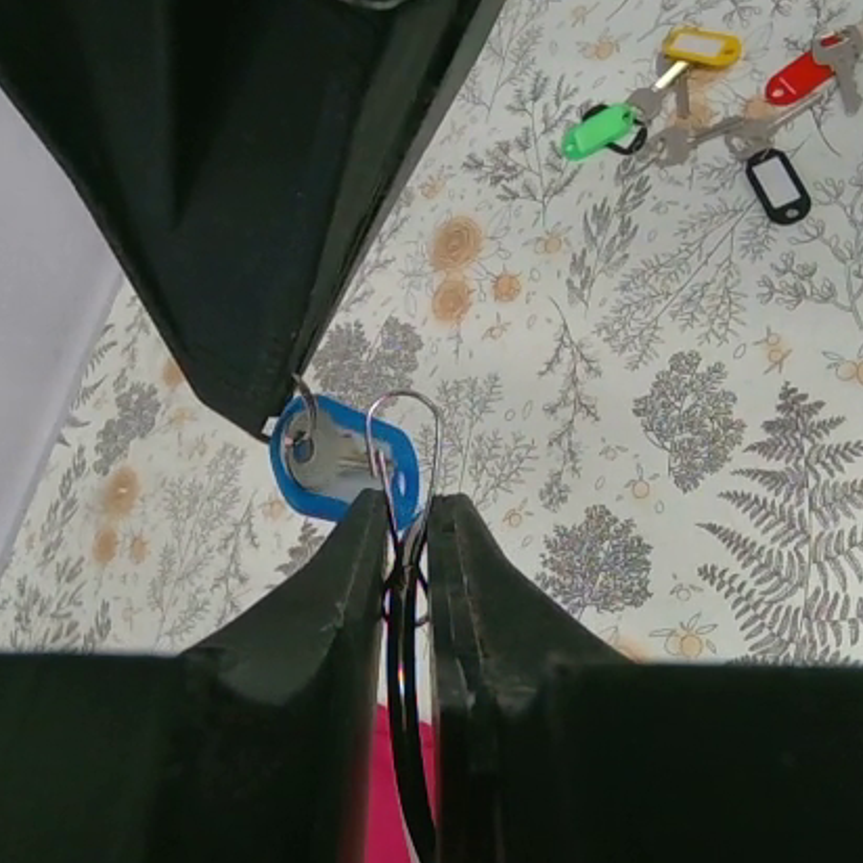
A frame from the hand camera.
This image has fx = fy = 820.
The direction the black tag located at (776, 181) must move sideways to be horizontally centred in the image is left.
To line the red key up with the gripper, the robot's other arm would have to move it in this image to the left.
